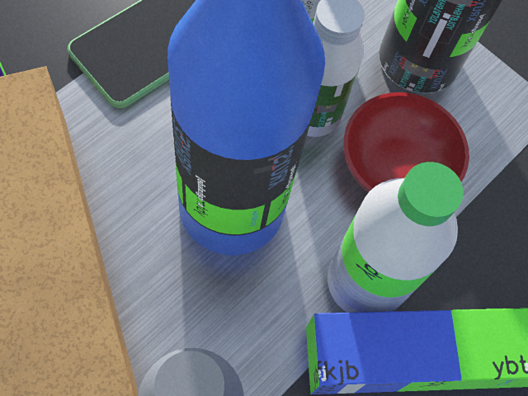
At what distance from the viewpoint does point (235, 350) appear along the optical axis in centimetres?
47.2

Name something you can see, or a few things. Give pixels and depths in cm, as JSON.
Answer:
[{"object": "phone", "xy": [129, 49], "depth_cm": 54.8}]

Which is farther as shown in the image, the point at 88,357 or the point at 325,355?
the point at 325,355

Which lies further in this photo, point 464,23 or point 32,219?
point 464,23

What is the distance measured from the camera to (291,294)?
0.490 metres

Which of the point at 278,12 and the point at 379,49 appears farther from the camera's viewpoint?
the point at 379,49

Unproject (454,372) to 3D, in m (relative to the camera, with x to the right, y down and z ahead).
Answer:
(0.117, 0.107, 0.437)

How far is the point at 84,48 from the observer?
0.546m

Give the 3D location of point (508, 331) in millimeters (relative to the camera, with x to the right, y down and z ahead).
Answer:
(155, 84, 451)

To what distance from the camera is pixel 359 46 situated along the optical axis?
461mm

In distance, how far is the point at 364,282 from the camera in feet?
1.401

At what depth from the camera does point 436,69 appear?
0.528m

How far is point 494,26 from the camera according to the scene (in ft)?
1.958

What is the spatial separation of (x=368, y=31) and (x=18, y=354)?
0.368m

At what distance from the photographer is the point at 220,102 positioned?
0.321m

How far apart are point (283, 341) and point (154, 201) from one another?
135mm

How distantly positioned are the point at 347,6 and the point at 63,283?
0.239 m

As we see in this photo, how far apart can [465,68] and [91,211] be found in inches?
12.44
